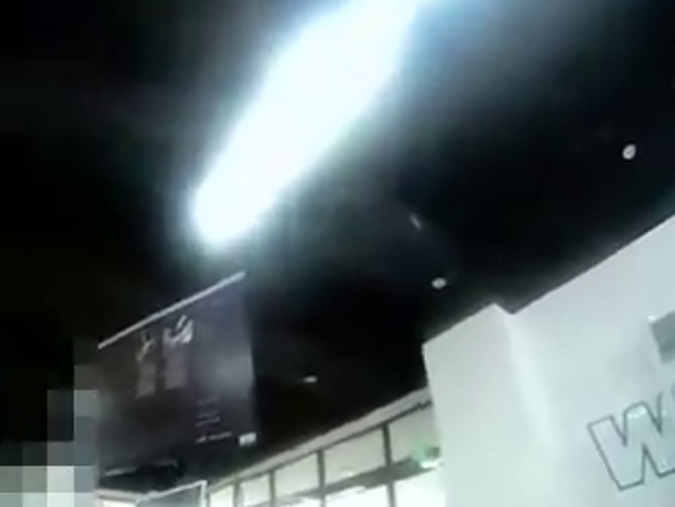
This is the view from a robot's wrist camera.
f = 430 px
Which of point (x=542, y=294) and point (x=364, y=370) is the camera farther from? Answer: point (x=364, y=370)
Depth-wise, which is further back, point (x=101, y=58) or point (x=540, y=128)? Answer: point (x=540, y=128)
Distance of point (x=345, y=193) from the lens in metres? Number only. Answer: 2.48
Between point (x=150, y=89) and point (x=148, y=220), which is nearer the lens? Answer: point (x=150, y=89)
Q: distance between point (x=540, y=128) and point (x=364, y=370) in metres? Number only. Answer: 2.40
